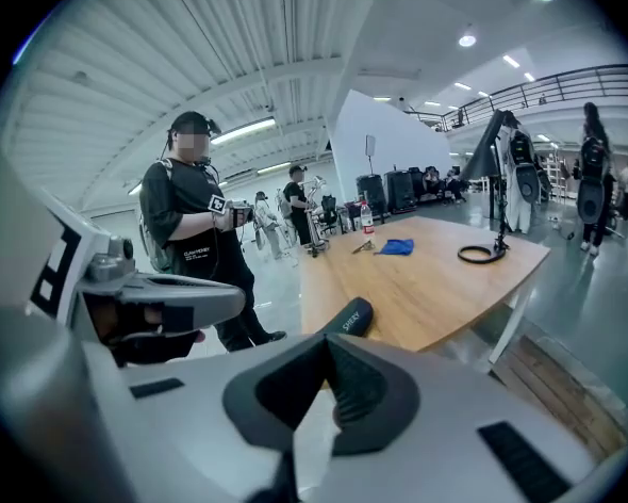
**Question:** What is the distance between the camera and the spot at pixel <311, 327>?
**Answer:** 39.4 cm

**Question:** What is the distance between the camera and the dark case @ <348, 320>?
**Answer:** 30.7 cm

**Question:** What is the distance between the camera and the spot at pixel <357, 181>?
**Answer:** 346.6 cm

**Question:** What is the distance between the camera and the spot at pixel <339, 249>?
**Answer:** 91.1 cm

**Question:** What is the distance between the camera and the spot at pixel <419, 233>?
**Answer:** 81.4 cm

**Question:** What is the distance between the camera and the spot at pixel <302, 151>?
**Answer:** 456.5 cm

